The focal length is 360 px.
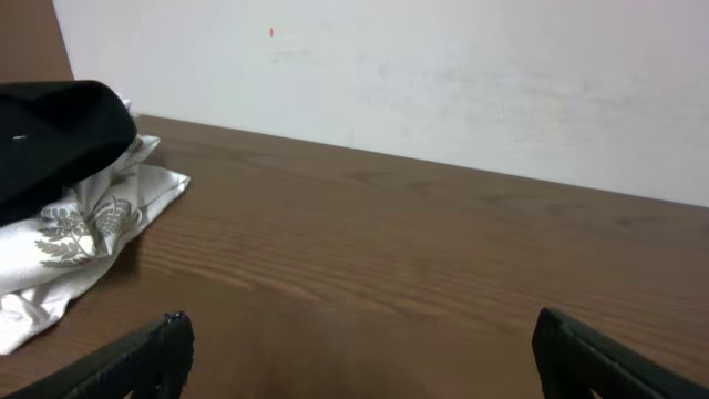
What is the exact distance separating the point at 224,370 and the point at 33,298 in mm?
158

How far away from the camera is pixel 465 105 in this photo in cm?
55.8

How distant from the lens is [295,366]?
0.265 metres

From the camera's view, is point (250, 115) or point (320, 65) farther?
point (250, 115)

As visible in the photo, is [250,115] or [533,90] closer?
[533,90]

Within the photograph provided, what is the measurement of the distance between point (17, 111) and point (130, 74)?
390mm

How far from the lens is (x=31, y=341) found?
0.848ft

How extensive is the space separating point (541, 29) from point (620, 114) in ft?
0.602

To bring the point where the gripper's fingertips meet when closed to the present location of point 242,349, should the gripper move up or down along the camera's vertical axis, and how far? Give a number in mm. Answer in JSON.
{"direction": "down", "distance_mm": 80}

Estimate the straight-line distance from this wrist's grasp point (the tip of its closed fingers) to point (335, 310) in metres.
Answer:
0.228

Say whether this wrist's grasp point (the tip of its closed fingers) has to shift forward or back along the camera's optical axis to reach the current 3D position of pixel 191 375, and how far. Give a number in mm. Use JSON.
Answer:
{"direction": "forward", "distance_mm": 154}

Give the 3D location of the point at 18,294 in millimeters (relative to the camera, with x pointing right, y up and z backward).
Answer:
(-253, -70, -265)

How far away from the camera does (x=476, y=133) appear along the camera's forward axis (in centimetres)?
57.8

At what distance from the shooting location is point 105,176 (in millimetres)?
363

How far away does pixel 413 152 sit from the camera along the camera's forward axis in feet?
1.991

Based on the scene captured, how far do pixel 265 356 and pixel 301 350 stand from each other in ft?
0.090

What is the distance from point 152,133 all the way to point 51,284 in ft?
1.159

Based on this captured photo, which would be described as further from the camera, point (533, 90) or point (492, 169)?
point (492, 169)

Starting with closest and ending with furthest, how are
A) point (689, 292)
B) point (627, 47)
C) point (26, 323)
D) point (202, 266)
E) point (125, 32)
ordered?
point (26, 323)
point (202, 266)
point (689, 292)
point (627, 47)
point (125, 32)

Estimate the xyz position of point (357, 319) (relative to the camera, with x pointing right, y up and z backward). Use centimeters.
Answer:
(-0.1, -10.2, -30.8)

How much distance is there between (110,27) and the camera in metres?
0.565

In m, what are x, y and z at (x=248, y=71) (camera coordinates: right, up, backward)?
(-0.174, 0.205, -0.572)

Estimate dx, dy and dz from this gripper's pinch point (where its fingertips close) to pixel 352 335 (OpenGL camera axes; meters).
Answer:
(-0.003, -0.077, -0.199)

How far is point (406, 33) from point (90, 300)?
1.597ft

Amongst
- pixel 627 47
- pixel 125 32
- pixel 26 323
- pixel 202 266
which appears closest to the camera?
pixel 26 323

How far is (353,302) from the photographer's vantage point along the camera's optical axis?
1.066ft

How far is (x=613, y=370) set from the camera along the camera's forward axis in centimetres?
6.6
